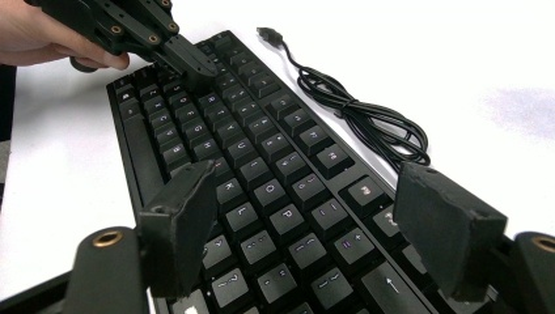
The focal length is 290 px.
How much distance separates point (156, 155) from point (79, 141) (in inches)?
3.92

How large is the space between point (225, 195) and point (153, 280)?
93mm

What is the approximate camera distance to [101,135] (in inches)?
9.42

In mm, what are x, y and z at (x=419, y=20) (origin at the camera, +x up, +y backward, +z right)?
(134, -277, 140)

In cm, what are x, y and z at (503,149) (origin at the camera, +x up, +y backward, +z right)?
(0.4, -17.3, 13.8)

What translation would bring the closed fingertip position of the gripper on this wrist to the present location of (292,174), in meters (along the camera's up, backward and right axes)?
(-0.003, -0.046, 0.000)

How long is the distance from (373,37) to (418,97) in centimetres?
9.2

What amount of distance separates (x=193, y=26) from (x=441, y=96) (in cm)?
28.3

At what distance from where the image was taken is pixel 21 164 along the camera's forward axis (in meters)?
0.232

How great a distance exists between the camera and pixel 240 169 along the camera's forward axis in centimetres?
16.8

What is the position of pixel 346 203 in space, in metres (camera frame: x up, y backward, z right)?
(-0.024, -0.146, 0.035)

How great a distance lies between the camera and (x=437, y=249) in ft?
0.243

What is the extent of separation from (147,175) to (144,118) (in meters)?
0.060

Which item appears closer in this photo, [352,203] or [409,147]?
[352,203]

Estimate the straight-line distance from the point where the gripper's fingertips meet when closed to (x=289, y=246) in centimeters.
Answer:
4.1

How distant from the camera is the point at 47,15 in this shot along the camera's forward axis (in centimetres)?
18.4

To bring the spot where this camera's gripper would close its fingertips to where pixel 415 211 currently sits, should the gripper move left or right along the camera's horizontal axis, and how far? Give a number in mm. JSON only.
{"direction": "right", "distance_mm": 32}

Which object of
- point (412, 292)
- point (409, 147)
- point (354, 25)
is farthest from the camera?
point (354, 25)

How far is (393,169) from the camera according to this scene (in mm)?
174

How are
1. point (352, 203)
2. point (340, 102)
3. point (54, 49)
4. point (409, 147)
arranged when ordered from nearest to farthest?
1. point (352, 203)
2. point (409, 147)
3. point (340, 102)
4. point (54, 49)

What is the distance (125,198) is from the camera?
0.194 metres

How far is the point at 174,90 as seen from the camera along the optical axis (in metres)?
0.230

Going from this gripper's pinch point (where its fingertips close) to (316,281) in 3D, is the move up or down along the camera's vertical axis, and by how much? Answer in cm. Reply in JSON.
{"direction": "down", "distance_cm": 4.7}

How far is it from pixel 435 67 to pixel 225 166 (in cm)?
18.7

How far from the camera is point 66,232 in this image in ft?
0.601

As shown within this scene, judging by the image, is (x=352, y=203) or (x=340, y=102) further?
(x=340, y=102)

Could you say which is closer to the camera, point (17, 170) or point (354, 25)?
point (17, 170)
